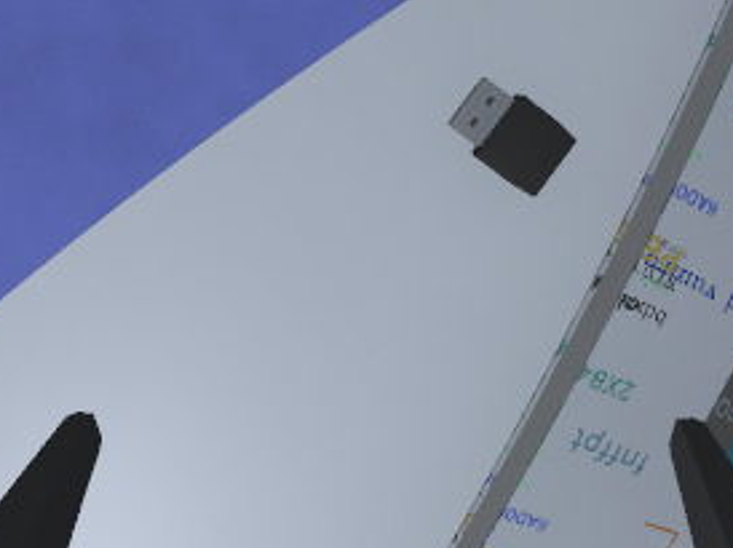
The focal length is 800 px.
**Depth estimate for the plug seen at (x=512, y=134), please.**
about 180 millimetres

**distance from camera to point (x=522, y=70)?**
about 183 millimetres

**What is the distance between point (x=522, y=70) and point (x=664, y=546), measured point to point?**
about 129 millimetres

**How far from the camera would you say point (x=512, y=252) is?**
about 194 millimetres

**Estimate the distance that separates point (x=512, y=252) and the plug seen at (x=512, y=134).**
about 30 millimetres

